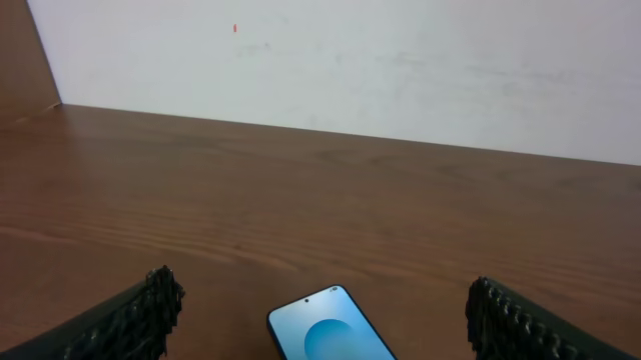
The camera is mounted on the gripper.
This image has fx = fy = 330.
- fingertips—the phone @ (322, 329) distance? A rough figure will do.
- Close to 184 mm.
